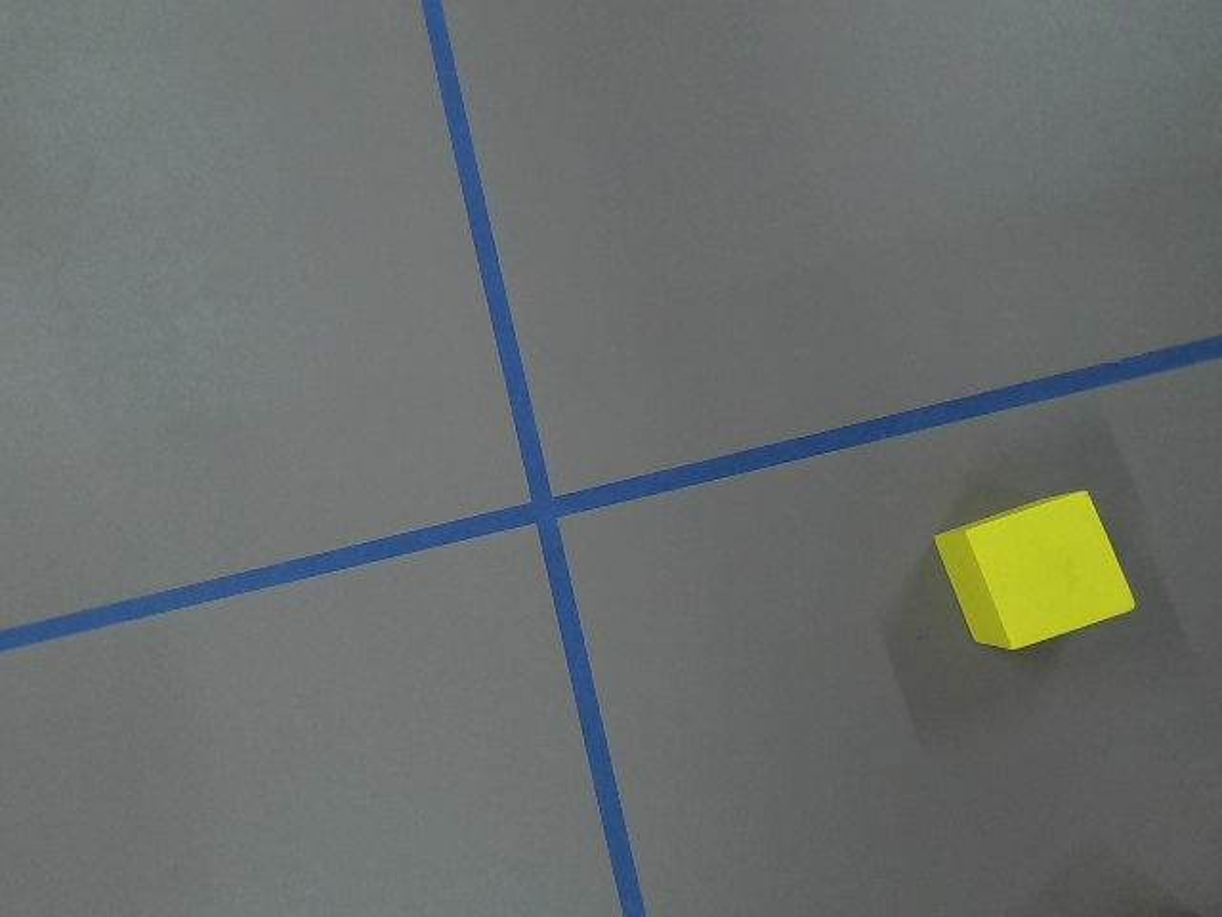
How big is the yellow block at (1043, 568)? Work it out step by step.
Real size ~ 6.4 cm
Opposite edges: (958, 598), (1112, 546)
Apparent size = sqrt((1112 - 958)**2 + (598 - 546)**2) = 163 px
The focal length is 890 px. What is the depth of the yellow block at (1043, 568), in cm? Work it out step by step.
Distance = focal length * real size / apparent size = 890 * 6.4 / 163 = 34.9 cm
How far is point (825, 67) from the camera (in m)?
0.426
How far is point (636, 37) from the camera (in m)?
0.437
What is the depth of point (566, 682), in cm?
40.8
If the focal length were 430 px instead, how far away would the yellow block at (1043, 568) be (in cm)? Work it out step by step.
Distance = focal length * real size / apparent size = 430 * 6.4 / 163 = 16.9 cm
